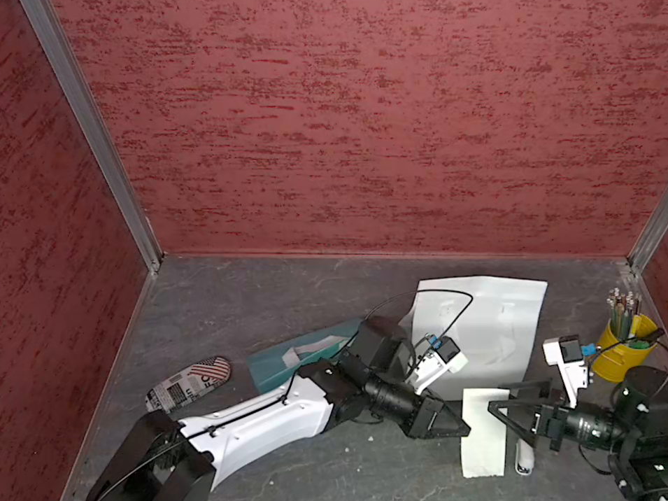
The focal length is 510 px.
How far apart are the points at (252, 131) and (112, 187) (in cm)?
33.7
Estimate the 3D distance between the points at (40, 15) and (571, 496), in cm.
119.4
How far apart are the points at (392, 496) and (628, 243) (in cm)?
84.0
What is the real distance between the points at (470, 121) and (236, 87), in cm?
44.4
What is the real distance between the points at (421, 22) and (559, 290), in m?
0.660
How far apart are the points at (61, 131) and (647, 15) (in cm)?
103.4
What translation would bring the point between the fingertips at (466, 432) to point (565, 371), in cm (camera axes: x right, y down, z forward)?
11.9, -9.9, -7.4
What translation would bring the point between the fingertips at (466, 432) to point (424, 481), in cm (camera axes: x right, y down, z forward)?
-4.7, 12.3, 14.3
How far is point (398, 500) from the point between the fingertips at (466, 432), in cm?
21.3
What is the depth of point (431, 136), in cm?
100.3
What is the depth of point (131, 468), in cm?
44.4
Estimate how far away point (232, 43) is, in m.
0.870
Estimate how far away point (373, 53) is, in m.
0.879
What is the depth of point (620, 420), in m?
0.638
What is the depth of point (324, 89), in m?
0.932
